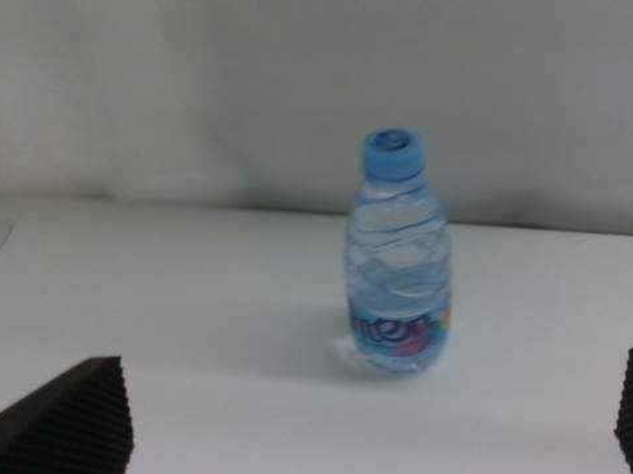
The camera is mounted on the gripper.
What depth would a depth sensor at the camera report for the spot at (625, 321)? 15.6 inches.
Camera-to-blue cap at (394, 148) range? 11.5 inches.
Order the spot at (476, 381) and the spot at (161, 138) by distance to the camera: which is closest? The spot at (476, 381).
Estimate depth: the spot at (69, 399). 4.0 inches.
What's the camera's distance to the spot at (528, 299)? 16.5 inches.
